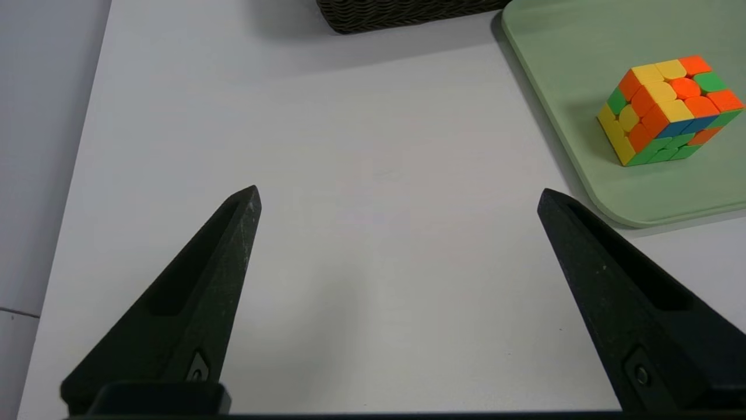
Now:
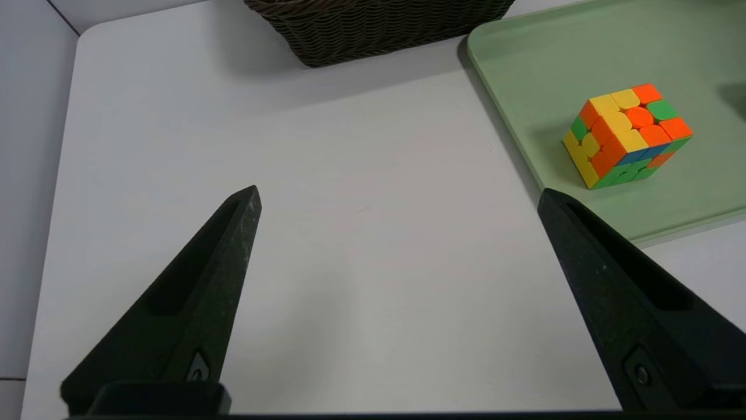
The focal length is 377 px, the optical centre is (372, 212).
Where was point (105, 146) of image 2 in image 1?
[133, 100]
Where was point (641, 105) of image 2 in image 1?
[687, 76]
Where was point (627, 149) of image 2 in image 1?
[670, 119]
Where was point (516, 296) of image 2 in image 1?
[541, 267]
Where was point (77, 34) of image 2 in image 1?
out of view
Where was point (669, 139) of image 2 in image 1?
[717, 110]
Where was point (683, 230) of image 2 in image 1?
[725, 212]
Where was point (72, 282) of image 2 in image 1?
[93, 226]
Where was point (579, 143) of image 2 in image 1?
[616, 118]
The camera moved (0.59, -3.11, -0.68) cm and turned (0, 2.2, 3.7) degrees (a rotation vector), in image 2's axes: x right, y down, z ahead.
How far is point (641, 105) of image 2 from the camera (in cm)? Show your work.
In image 1: (687, 76)
Lens distortion: small
Corrected for the turn = (687, 76) rotated by (0, -2.2, -3.7) degrees = (654, 61)
Shift in y = 61 - 105 = -44 px
Pixels from centre = 61 - 212 = -151 px
Depth = (focal length * move down - pixels from centre * move ahead) / shift = (377 * (-3.11) - (-151) * (-0.68)) / (-44) = (-1172.47 - 102.68) / (-44) = -1275.15 / (-44) = 29.0 cm
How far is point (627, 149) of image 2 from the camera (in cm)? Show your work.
In image 1: (670, 119)
Lens distortion: small
Corrected for the turn = (670, 119) rotated by (0, -2.2, -3.7) degrees = (641, 104)
Shift in y = 104 - 149 = -45 px
Pixels from centre = 104 - 212 = -108 px
Depth = (focal length * move down - pixels from centre * move ahead) / shift = (377 * (-3.11) - (-108) * (-0.68)) / (-45) = (-1172.47 - 73.44) / (-45) = -1245.91 / (-45) = 27.7 cm
